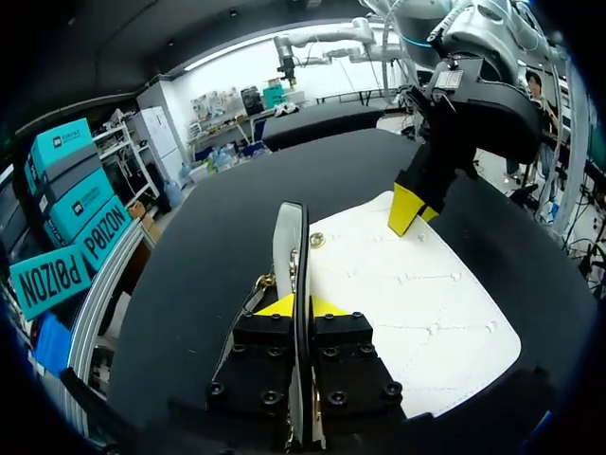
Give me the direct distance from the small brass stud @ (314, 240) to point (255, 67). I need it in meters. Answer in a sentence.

Going straight from the small brass stud @ (314, 240) to point (255, 67) covers 5.35 m.

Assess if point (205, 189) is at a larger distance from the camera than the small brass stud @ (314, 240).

yes

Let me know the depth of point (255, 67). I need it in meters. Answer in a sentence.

In camera coordinates, point (255, 67) has a depth of 3.69 m.

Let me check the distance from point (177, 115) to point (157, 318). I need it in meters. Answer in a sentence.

Point (177, 115) and point (157, 318) are 5.46 m apart.

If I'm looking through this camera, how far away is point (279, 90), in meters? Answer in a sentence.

Looking through the camera, point (279, 90) is about 3.80 m away.

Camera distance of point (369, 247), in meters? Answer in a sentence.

The range from the camera to point (369, 247) is 0.16 m.

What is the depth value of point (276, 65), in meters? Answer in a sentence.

Measured from the camera, point (276, 65) is 3.68 m away.

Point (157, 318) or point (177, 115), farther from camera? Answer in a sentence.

As for point (157, 318) and point (177, 115), the farther away is point (177, 115).

